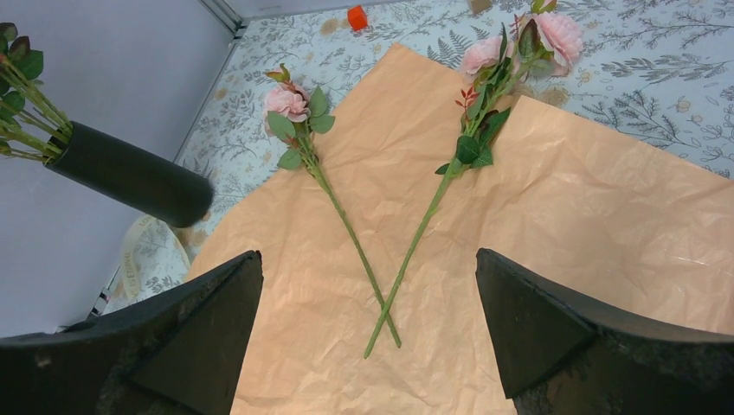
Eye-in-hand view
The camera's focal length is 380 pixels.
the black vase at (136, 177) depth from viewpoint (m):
0.53
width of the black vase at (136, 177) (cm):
8
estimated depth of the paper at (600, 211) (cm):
34
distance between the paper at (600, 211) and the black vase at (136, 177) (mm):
583
